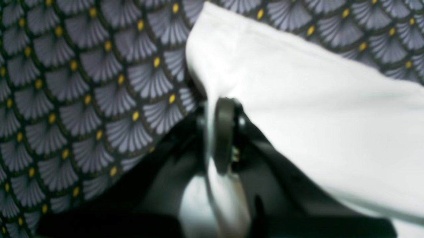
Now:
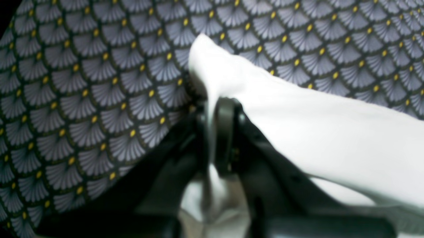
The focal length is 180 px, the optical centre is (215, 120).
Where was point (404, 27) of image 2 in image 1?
out of view
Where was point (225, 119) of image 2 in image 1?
moved
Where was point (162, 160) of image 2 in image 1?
on the gripper
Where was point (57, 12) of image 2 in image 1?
out of view
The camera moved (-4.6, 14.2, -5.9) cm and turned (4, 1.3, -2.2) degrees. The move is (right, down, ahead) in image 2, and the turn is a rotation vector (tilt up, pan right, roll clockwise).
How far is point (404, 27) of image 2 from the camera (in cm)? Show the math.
In image 1: out of view, so can't triangulate
Estimated depth: about 18.4 cm
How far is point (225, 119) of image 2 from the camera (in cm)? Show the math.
In image 1: it moved, so can't triangulate
Estimated depth: about 9.8 cm
